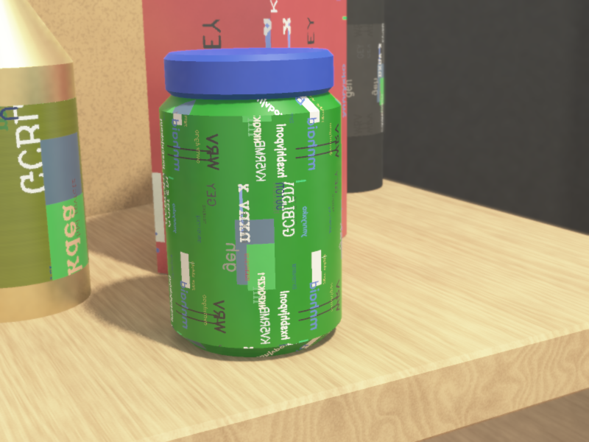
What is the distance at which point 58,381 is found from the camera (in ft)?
0.96

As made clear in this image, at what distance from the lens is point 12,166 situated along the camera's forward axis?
13.31 inches

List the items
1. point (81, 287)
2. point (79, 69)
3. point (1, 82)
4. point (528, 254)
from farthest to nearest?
point (79, 69), point (528, 254), point (81, 287), point (1, 82)

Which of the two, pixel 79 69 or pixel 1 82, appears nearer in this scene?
pixel 1 82

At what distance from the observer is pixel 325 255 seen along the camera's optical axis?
309 mm

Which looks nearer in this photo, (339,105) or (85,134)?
(339,105)

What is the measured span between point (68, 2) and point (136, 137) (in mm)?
96

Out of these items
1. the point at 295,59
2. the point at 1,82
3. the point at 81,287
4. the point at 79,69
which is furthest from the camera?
the point at 79,69

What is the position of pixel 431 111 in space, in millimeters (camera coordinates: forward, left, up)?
(2986, -486, 387)

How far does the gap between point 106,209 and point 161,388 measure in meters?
0.28

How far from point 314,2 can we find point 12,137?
0.16 m

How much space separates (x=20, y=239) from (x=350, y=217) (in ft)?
0.75

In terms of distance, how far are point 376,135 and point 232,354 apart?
1.024 feet

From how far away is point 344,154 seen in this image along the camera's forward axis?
1.521 ft

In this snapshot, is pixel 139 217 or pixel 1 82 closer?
pixel 1 82

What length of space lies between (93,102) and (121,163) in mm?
45

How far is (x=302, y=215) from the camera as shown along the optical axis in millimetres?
298

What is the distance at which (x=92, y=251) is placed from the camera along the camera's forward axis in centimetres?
45.6

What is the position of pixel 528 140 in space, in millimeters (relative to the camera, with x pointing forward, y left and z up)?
(2951, -818, 282)

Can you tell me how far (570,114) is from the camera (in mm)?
2905

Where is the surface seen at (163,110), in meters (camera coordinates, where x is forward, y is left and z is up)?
(0.303, 0.047, 0.040)

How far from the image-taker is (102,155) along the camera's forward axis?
21.09 inches

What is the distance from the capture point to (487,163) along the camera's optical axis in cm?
299.5
